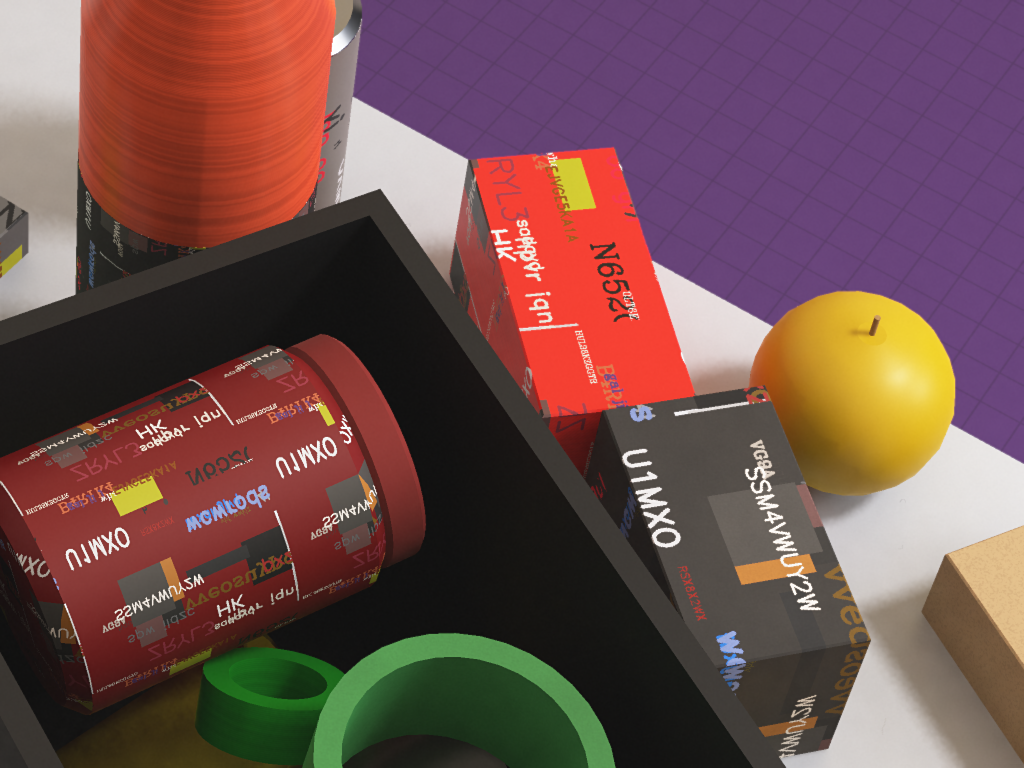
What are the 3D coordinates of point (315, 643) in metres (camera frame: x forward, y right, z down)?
(1.162, -0.076, 0.100)

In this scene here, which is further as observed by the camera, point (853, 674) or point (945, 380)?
point (945, 380)

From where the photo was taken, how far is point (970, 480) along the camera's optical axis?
49.41 inches

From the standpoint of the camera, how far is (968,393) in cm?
225.6

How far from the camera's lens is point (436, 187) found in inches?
51.94

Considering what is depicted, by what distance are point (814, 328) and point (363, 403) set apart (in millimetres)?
297

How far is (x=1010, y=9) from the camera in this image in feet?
8.270

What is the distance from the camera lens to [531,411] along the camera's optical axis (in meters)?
0.968

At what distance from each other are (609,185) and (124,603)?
37.8cm

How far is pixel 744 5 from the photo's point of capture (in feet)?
8.149

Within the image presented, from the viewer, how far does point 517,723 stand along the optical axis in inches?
37.16

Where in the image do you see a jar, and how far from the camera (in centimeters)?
[202, 519], 93.1 centimeters

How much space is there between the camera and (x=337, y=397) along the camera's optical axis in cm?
95.8

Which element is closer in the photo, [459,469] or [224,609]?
[224,609]

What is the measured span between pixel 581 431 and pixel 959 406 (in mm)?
1122

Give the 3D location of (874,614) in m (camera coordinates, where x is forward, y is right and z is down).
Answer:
(1.207, 0.145, 0.092)

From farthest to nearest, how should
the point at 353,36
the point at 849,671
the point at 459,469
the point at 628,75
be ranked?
1. the point at 628,75
2. the point at 353,36
3. the point at 849,671
4. the point at 459,469

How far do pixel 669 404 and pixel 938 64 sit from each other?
53.85 inches
